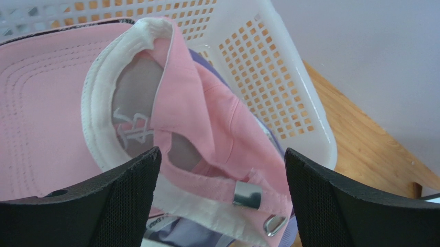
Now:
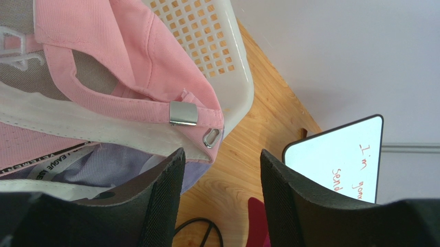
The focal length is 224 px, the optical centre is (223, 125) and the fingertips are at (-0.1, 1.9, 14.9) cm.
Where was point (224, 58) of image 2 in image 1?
[303, 119]
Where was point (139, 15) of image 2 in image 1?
[226, 101]
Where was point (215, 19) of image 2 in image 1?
[292, 85]
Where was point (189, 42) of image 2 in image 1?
[268, 106]
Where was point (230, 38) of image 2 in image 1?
[307, 101]
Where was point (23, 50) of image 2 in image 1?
[145, 128]
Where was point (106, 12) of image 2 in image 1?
[200, 104]
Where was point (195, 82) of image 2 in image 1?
[268, 159]
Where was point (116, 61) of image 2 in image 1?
[202, 140]
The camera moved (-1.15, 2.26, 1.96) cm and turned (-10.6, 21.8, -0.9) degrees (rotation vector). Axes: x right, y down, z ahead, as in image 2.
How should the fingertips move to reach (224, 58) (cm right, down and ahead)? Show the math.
Same point in image 1: (303, 119)
Lens distortion: small
Corrected for the turn = (303, 119) rotated by (10.6, -21.8, 0.9) degrees = (215, 79)
Shift in y = 79 - 58 = 21 px
Pixels from centre = 79 - 125 = -46 px
Depth = (focal length * move down - pixels from centre * move ahead) / shift = (224 * 2.26 - (-46) * 1.96) / 21 = (506.24 - (-90.16)) / 21 = 596.4 / 21 = 28.4 cm
Right of the camera = (x - centre x) * depth / focal length = (224 - 223) * 28.4 / 224 = 0.1 cm
Down from the camera = (y - centre y) * depth / focal length = (58 - 125) * 28.4 / 224 = -8.5 cm
Offset = (right, down, depth) - fingertips = (0.1, -8.5, 28.4) - (-0.1, 1.9, 14.9) = (0.2, -10.4, 13.5) cm
Would closing now pinch that exact spot? no
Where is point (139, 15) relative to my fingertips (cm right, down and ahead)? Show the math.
Same point in image 1: (226, 101)
Lens distortion: small
Corrected for the turn = (226, 101) rotated by (10.6, -21.8, 0.9) degrees = (136, 53)
Shift in y = 53 - 15 = 38 px
Pixels from centre = 53 - 125 = -72 px
Depth = (focal length * move down - pixels from centre * move ahead) / shift = (224 * 2.26 - (-72) * 1.96) / 38 = (506.24 - (-141.12)) / 38 = 647.36 / 38 = 17.0 cm
Right of the camera ≈ -6.4 cm
Down from the camera ≈ -8.5 cm
Offset = (right, down, depth) - fingertips = (-6.4, -8.5, 17.0) - (-0.1, 1.9, 14.9) = (-6.3, -10.4, 2.1) cm
Would closing now pinch that exact spot? no
